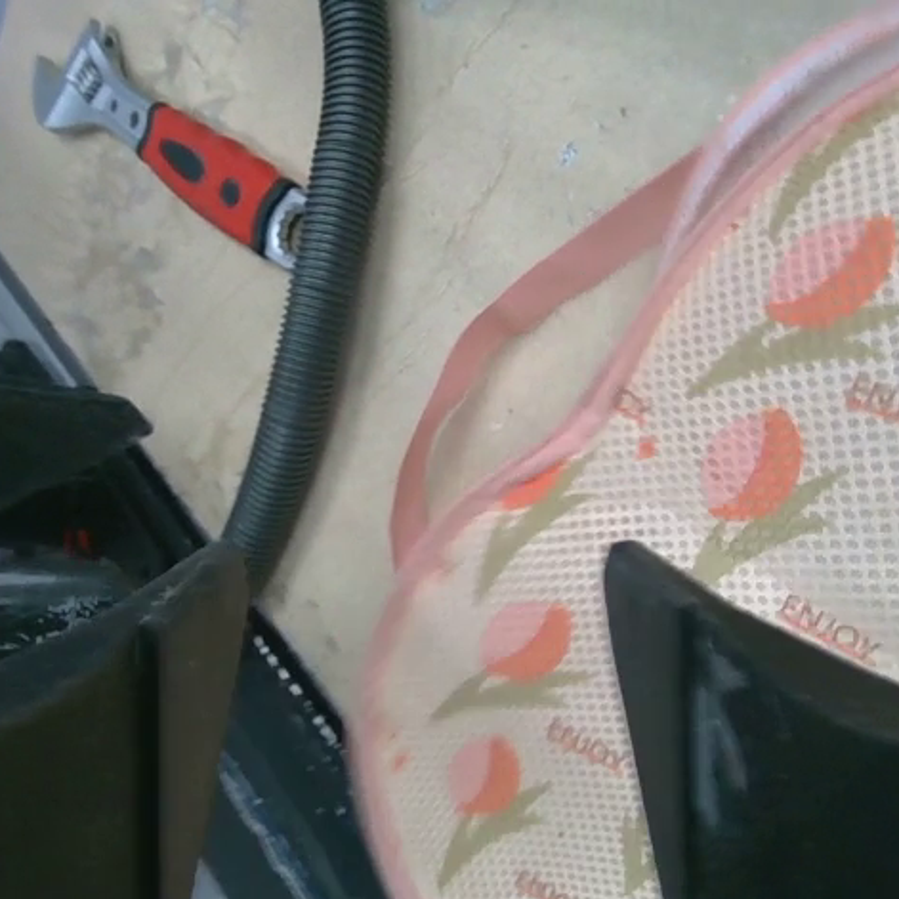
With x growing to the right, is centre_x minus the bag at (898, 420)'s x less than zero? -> yes
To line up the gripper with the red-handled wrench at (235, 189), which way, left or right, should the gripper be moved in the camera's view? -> left
